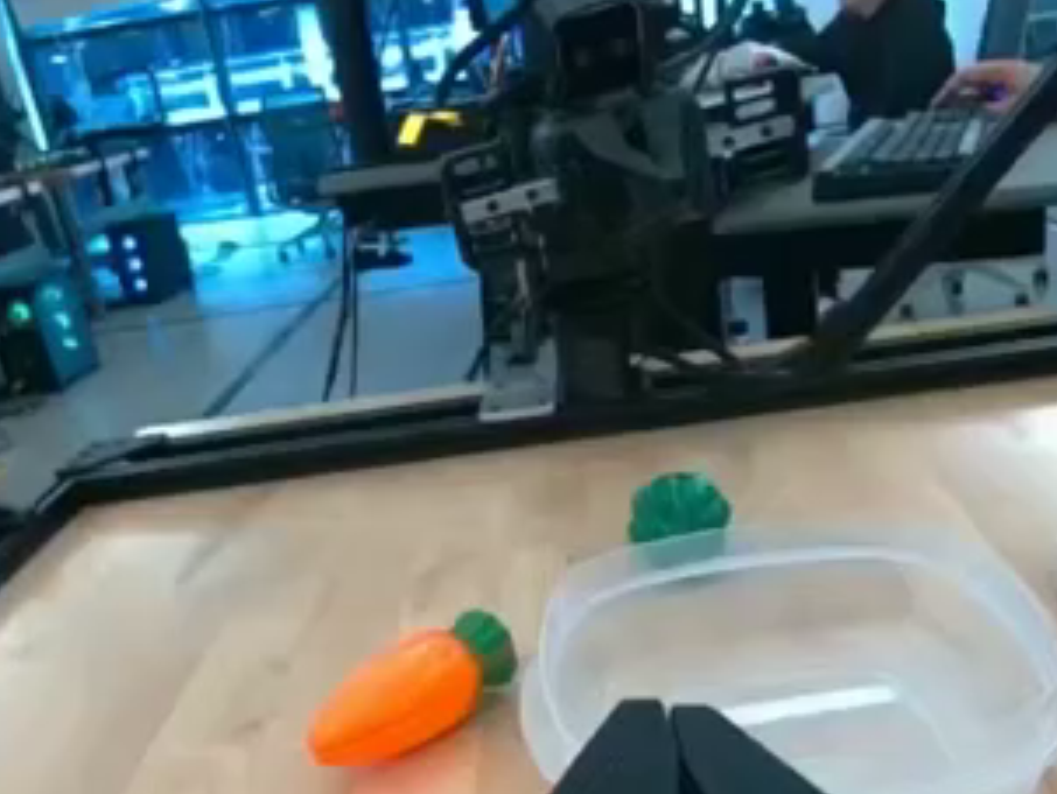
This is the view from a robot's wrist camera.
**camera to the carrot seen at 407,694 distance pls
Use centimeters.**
43.2 cm.

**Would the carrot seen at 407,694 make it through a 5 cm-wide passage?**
Yes.

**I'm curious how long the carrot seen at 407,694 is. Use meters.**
0.087 m.

